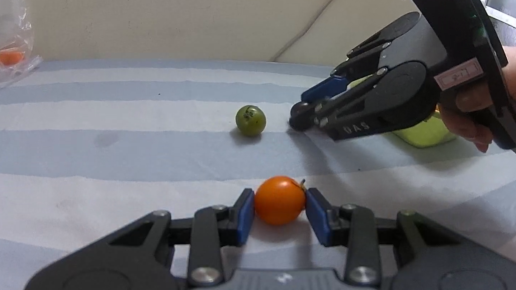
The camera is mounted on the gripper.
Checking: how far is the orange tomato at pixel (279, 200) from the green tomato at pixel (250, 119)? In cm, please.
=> Around 9.9 centimeters.
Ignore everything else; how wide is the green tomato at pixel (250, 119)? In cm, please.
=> 2.6 centimeters, roughly.
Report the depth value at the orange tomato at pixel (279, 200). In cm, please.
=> It's roughly 13.9 centimeters from the lens.
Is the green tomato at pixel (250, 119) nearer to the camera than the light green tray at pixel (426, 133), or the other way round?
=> Looks like the green tomato.
